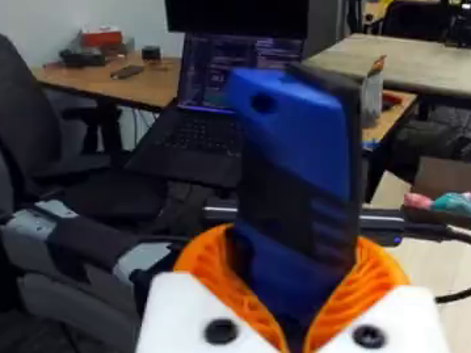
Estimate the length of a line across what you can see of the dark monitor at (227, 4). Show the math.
Real size ≈ 59.7 cm
Edges: (165, 4), (307, 4)
Size in the image = 307 − 165 = 142 px
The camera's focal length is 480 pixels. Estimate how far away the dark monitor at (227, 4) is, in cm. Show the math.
Distance = focal length × real size ÷ size in the image = 480 × 59.7 ÷ 142 = 201.8 cm
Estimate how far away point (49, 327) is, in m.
1.776
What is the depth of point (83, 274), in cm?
44.1
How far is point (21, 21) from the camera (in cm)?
199.5
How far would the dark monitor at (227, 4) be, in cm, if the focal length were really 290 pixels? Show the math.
Distance = focal length × real size ÷ size in the image = 290 × 59.7 ÷ 142 = 121.9 cm
